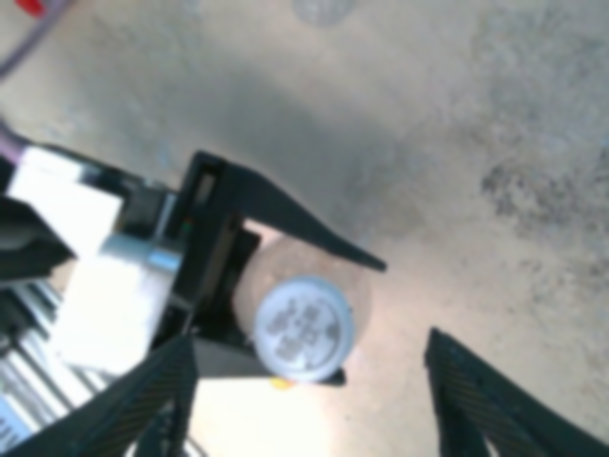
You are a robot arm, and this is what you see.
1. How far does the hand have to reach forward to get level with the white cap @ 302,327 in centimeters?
1 centimeter
